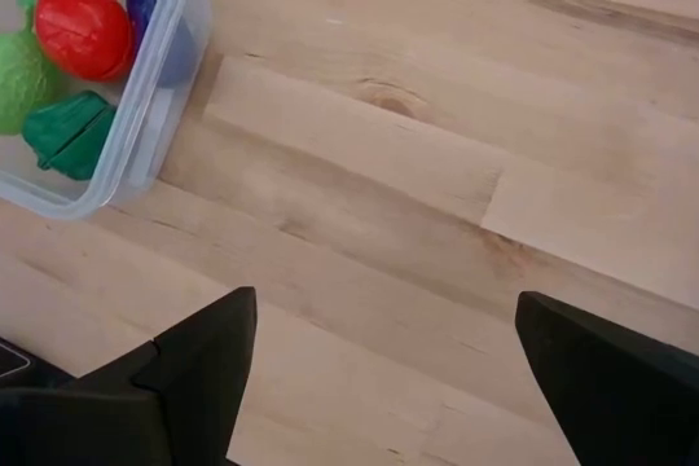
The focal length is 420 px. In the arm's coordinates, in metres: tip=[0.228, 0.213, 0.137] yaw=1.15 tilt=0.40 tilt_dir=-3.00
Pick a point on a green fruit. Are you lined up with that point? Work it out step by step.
Green fruit: pixel (8, 79)
Spot straight below the gripper: (416, 261)
Offset right in the picture ≈ -0.246 m
Offset up in the picture ≈ 0.109 m
Picture right, in the arm's axes = (cos(yaw), sin(yaw)) = (cos(1.15), sin(1.15)) = (0.408, 0.913)
Picture up, in the arm's axes = (-sin(yaw), cos(yaw)) = (-0.913, 0.408)
Move = offset right × picture right + offset up × picture up = -0.246 × (0.408, 0.913) + 0.109 × (-0.913, 0.408) = (-0.200, -0.180) m
New position = tip + move = (0.228, 0.213) + (-0.200, -0.180) = (0.028, 0.033) m
Distance to move = √((-0.200)² + (-0.180)²) = 0.269 m
Lined up (within 0.02 m)? 0.269 ≥ 0.02, so no
